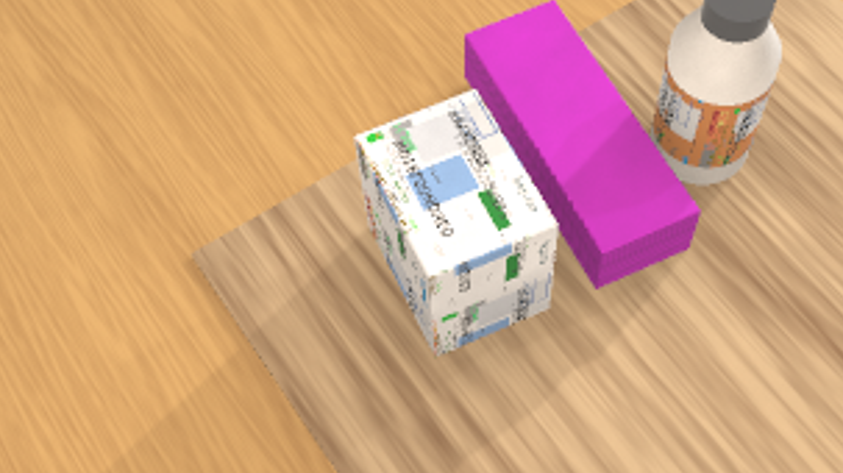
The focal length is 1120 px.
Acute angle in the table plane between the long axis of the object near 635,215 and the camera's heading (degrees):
20 degrees
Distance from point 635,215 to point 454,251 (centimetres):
10.2 centimeters
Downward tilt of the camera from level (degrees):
58 degrees
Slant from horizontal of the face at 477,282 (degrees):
90 degrees
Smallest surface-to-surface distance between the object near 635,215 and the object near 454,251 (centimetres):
2.4 centimeters
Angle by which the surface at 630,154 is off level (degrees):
0 degrees
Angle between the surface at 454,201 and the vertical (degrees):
90 degrees
